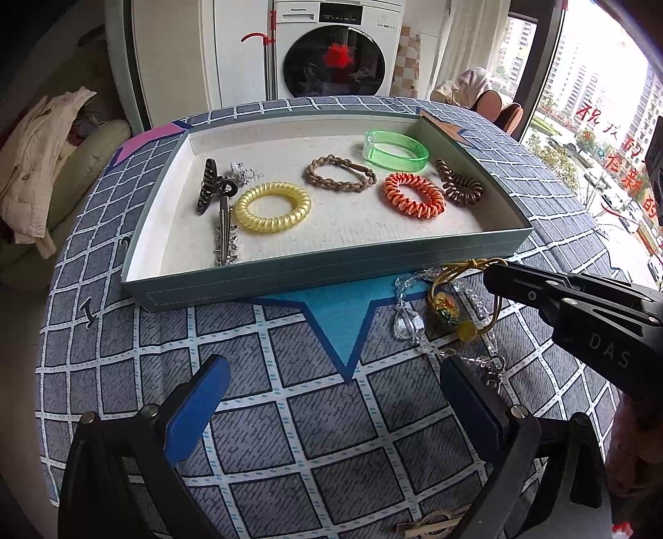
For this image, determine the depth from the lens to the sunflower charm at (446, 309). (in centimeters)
15.0 cm
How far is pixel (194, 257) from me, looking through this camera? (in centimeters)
15.9 cm
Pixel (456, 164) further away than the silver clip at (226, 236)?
Yes
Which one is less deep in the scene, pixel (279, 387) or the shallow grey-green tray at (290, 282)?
Pixel (279, 387)
